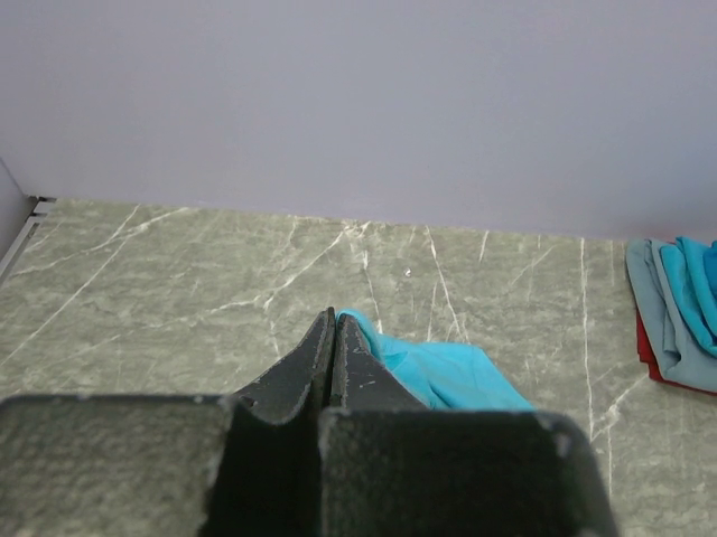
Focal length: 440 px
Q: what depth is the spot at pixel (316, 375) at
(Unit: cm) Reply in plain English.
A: 9 centimetres or so.
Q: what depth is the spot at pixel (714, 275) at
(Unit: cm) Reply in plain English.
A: 53 centimetres or so.
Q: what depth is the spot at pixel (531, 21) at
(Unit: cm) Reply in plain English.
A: 43 centimetres or so.
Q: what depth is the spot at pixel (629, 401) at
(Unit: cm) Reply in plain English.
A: 51 centimetres or so.
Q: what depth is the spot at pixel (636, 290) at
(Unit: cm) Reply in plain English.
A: 59 centimetres or so.
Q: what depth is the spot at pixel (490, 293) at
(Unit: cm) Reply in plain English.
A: 58 centimetres or so.
